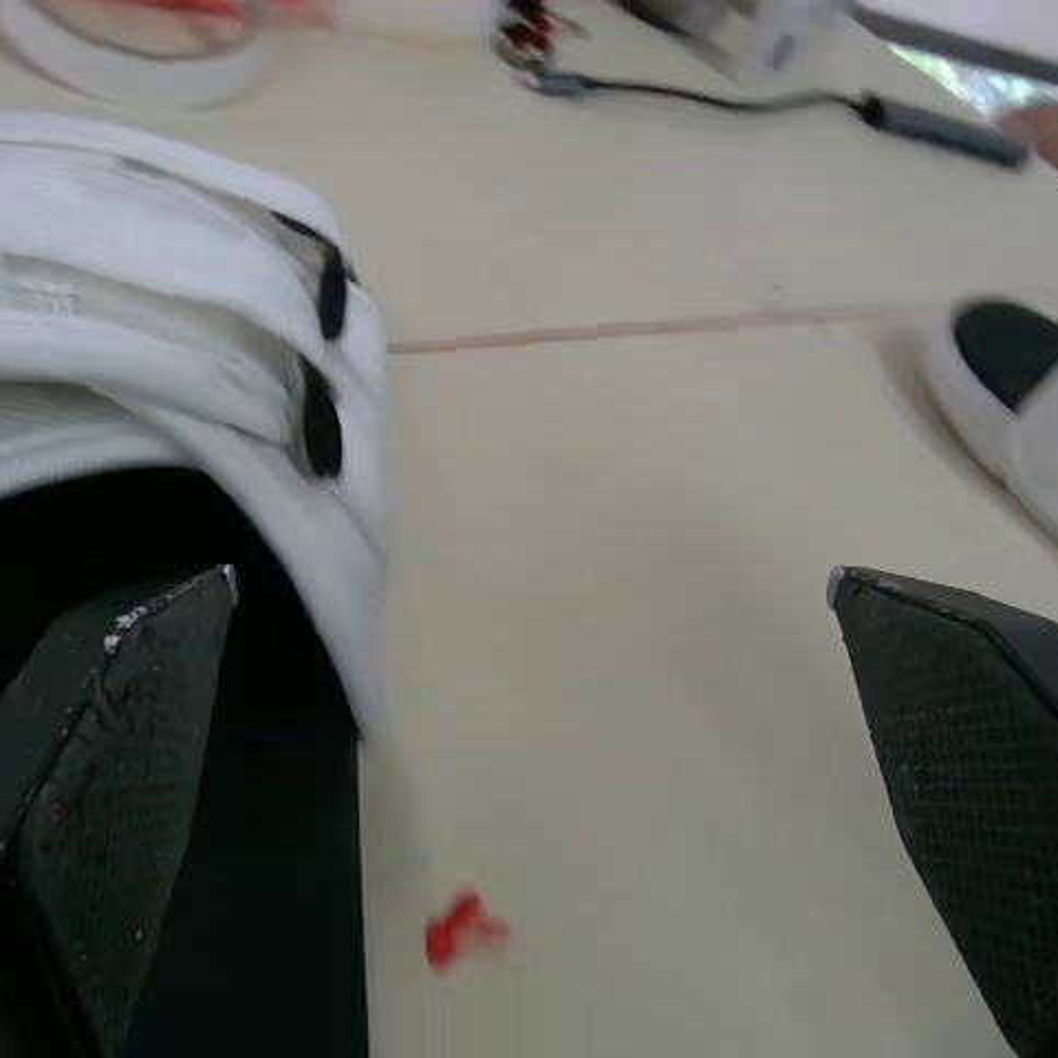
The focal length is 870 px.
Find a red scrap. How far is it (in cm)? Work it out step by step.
Pixel: (457, 929)
Edge pixels: (428, 962), (488, 910)
Size in the image = sqrt((488 - 428)**2 + (962 - 910)**2) = 79 px
Real size ~ 1.3 cm
Depth = focal length * real size / size in the image = 870 * 1.3 / 79 = 14.3 cm
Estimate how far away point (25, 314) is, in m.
0.115
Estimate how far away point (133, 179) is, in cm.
13.9
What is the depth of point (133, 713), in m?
0.073
